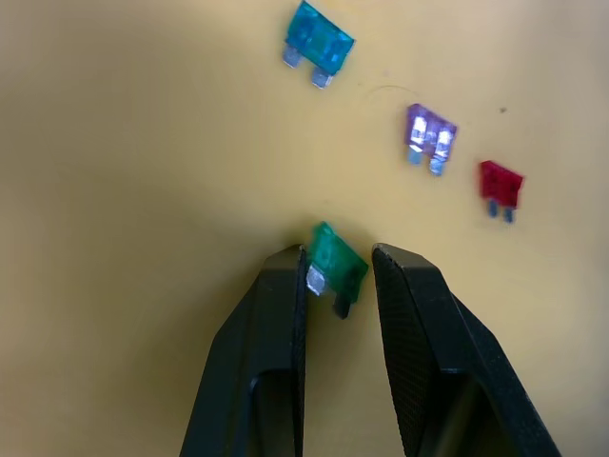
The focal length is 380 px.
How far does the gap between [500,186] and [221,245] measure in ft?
0.31

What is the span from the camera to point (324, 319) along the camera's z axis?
8.9cm

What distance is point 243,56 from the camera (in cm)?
9.2

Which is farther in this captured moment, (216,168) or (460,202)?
(460,202)

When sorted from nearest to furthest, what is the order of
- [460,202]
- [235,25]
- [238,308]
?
[238,308], [235,25], [460,202]

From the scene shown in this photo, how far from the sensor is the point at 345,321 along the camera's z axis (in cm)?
9.1

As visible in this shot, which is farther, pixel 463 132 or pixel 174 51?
pixel 463 132

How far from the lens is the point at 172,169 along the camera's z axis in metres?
0.08

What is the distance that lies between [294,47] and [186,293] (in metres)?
0.07

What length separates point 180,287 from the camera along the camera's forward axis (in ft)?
0.26

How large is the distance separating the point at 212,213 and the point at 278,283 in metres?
0.02

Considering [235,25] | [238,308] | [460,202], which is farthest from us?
[460,202]

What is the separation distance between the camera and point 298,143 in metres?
0.10

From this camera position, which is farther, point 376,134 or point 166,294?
point 376,134

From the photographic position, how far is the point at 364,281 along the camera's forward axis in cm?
9.7

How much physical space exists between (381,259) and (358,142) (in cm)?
3.4

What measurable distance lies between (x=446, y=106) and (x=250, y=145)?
0.07 m

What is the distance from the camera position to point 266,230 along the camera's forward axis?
8.8cm

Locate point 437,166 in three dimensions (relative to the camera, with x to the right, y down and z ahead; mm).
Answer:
(41, -17, 114)

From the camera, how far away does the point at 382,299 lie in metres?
0.09

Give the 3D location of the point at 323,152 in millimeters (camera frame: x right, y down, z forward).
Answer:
(5, -18, 98)

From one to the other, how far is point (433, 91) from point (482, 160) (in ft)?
0.09

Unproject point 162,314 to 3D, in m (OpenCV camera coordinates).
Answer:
(-0.029, 0.019, 0.075)
